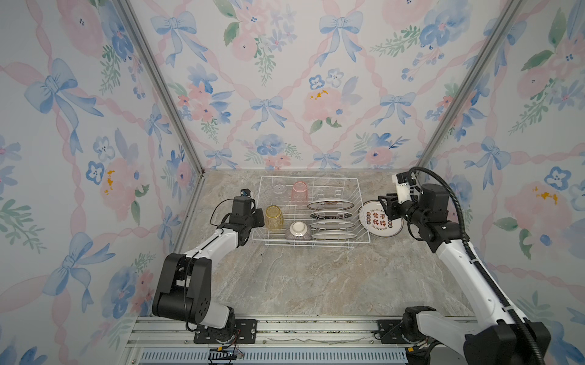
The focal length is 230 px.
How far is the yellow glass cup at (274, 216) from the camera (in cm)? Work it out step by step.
Endpoints: (274, 203), (274, 229)
True size ≈ 10.5 cm
Size in the image = 229 − 203 = 26 px
Distance = focal length × true size / size in the image = 230 × 10.5 / 26 = 92.9 cm
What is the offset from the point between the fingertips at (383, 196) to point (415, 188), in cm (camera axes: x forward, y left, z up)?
-14.0, -3.9, 2.5
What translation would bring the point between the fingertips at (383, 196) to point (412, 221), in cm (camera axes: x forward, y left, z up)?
-14.6, -2.8, -7.0
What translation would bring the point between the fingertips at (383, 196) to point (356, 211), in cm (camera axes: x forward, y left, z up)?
19.0, 4.6, -6.7
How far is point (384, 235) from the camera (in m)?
0.969
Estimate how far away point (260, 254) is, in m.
0.931
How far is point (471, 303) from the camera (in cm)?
45.7
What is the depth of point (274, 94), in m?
0.948
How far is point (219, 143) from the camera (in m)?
1.129
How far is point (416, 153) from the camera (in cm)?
118.2
